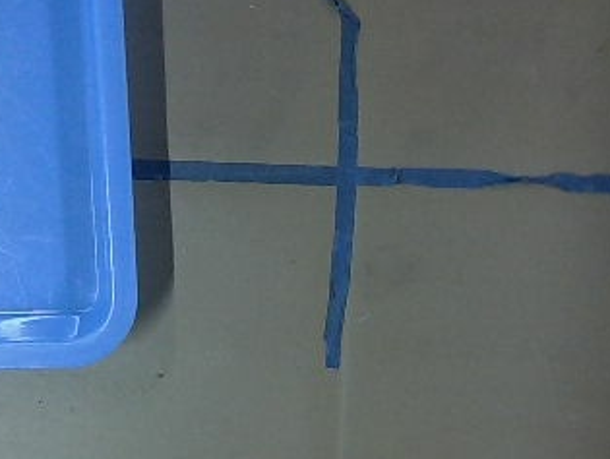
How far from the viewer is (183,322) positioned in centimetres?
47.2

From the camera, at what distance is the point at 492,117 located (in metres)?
0.465

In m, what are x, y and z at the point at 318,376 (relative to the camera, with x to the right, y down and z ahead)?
(0.007, 0.079, 0.478)

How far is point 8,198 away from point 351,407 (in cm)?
21.2

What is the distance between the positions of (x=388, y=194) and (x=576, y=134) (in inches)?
3.88

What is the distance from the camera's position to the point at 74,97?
0.458m

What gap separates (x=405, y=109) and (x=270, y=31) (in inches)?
3.08

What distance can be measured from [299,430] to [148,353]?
9.1 cm

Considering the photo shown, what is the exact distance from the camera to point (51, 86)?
0.457 metres

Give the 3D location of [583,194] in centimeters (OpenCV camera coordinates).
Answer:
(14.2, -1.7, 47.1)

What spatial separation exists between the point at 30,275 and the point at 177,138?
0.350ft

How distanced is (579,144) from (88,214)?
0.254 metres

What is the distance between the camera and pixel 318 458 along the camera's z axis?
483 millimetres

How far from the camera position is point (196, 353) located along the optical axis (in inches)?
18.67

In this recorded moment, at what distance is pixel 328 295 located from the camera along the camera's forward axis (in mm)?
473

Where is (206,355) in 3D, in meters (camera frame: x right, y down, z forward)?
(-0.053, 0.067, 0.474)

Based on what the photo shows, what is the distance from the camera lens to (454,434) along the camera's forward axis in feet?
1.585

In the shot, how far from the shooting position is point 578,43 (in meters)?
0.462
